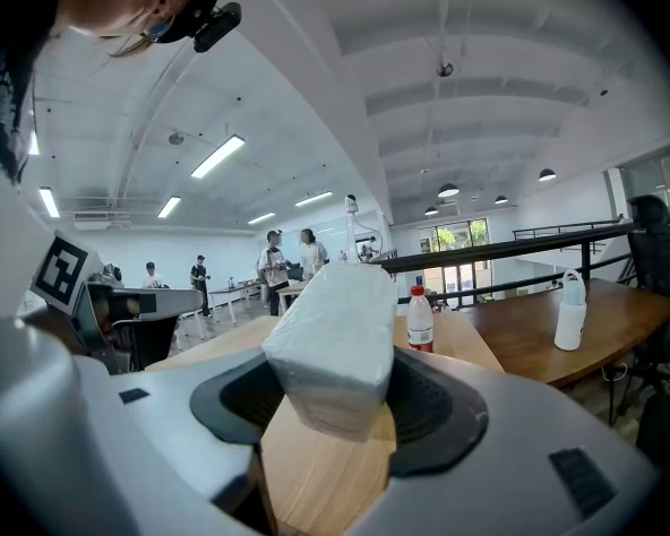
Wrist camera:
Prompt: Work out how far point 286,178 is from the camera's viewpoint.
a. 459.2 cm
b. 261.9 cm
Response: a

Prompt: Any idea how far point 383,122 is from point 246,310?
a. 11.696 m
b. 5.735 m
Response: b

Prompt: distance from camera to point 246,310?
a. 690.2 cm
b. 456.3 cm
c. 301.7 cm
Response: b

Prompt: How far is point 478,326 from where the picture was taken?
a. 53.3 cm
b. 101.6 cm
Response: a

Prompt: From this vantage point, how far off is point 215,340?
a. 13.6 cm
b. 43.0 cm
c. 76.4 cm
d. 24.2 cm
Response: c

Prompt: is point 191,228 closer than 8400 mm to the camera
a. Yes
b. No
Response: a

